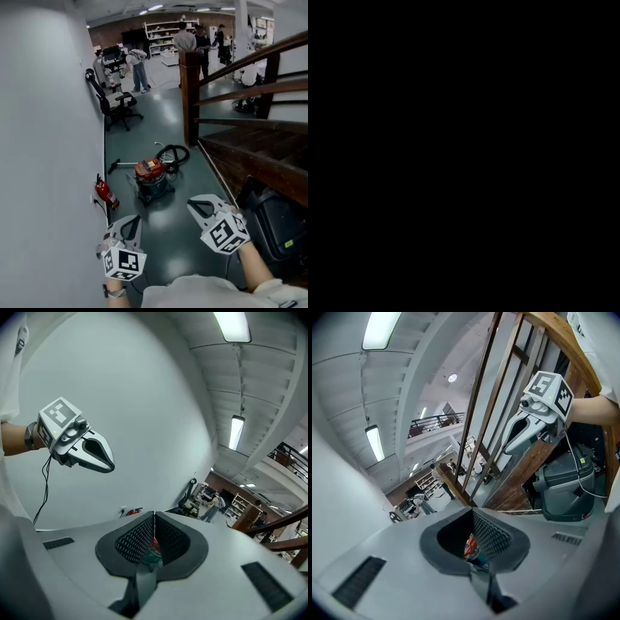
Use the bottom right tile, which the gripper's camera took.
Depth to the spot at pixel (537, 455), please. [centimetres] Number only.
68.1

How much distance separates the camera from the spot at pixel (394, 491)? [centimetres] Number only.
523.3

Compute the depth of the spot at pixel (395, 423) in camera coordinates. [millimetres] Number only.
1542

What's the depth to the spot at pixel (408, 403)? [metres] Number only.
1.141

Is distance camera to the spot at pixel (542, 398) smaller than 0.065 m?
no

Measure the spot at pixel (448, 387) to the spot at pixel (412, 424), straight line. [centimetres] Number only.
313.1

